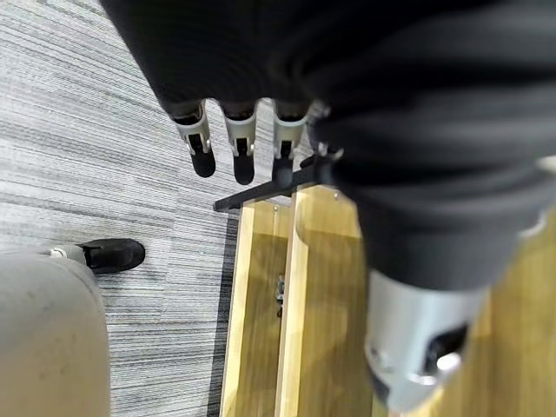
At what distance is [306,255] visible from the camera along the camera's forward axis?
467mm

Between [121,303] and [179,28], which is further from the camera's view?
[121,303]

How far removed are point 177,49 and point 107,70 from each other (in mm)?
668

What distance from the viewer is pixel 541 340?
34.0cm

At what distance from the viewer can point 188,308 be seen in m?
0.634

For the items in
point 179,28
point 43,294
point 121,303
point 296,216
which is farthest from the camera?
point 121,303

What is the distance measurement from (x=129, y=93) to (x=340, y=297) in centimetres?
61.4

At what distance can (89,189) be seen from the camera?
540 millimetres

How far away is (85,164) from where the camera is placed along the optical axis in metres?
0.539

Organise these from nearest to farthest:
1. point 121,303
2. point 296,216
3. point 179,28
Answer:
point 179,28 → point 296,216 → point 121,303

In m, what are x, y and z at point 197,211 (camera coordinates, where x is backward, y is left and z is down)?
(-0.657, 0.210, -0.033)

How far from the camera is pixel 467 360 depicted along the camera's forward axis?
15.55 inches

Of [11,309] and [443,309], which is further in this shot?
[11,309]

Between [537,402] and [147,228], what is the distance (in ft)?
2.292

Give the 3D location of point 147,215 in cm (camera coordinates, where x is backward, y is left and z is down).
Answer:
(-59.5, 30.0, -2.3)

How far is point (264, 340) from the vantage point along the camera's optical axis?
620 mm

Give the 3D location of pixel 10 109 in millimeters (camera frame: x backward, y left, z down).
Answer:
(-479, 491, -208)

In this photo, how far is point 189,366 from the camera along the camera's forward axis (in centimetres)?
63.0

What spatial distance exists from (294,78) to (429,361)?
8.7 cm

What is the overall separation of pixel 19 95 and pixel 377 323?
70.5 cm

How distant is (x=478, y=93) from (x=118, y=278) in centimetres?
64.9

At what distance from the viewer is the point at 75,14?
539 millimetres

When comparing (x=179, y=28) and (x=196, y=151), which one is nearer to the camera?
(x=179, y=28)
